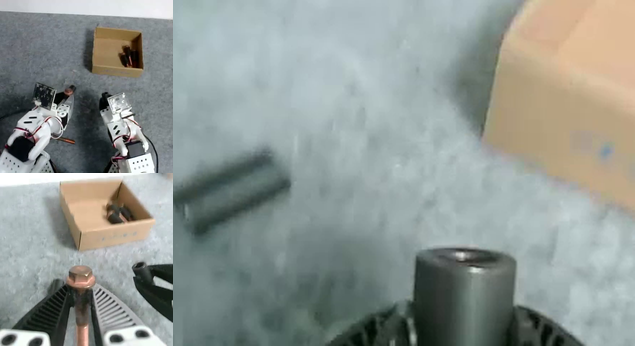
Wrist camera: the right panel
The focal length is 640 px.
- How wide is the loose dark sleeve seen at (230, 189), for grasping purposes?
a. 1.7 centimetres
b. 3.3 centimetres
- a. 1.7 centimetres
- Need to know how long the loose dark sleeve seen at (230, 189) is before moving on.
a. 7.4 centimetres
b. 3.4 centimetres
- b. 3.4 centimetres
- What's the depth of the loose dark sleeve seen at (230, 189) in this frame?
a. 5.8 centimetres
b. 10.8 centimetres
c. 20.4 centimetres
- c. 20.4 centimetres
